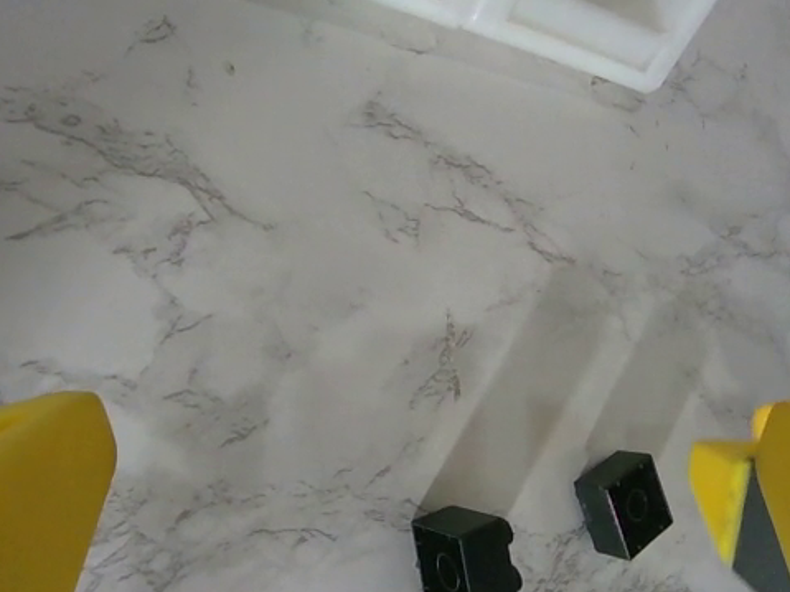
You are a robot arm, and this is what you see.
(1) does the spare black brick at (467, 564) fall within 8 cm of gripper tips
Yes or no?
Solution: no
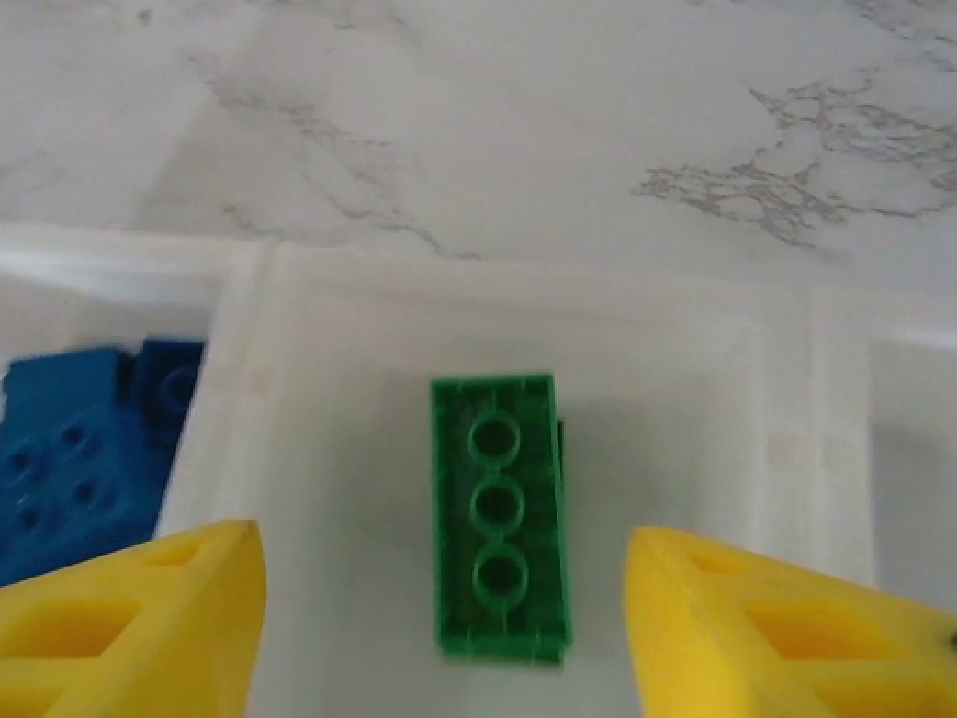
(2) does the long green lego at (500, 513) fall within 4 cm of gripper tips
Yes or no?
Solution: no
